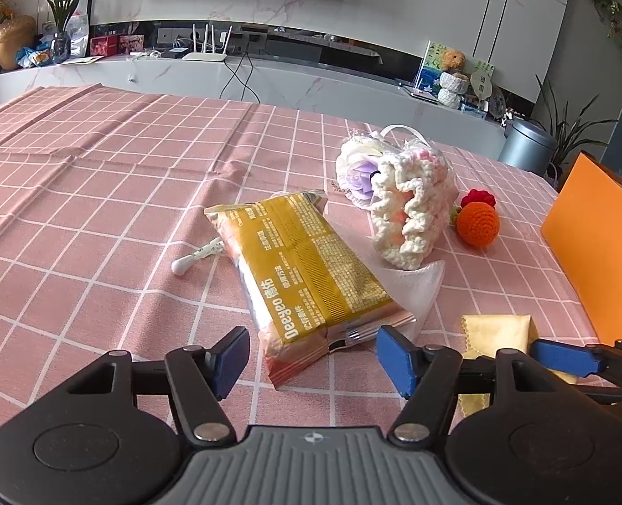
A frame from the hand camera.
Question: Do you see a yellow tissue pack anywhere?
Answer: Yes

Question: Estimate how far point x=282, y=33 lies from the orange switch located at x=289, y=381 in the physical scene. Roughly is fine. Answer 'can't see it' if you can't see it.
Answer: can't see it

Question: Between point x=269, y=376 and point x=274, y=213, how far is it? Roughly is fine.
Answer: The segment joining point x=274, y=213 and point x=269, y=376 has a length of 100 millimetres.

